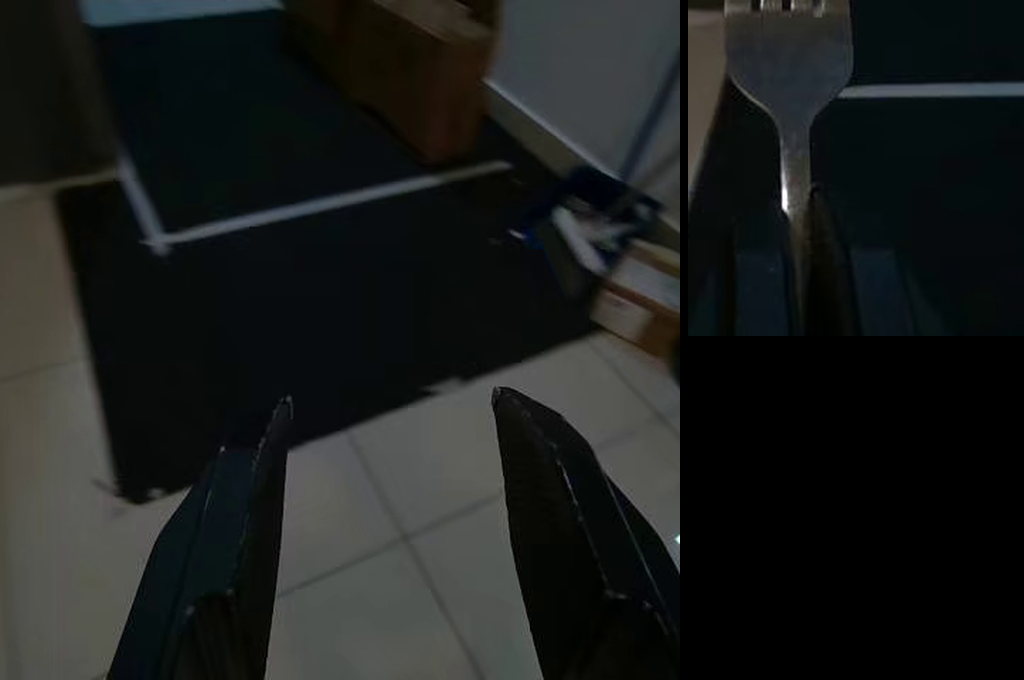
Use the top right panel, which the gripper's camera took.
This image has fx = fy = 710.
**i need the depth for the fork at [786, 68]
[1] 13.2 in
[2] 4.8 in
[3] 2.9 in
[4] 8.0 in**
2

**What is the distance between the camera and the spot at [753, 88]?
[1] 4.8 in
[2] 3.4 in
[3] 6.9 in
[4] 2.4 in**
1

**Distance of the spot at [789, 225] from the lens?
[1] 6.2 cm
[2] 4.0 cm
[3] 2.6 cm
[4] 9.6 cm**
4

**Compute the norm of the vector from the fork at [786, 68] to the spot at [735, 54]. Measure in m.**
0.012 m

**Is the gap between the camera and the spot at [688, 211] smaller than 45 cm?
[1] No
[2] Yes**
1

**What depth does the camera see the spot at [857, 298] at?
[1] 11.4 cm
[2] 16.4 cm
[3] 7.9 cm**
3

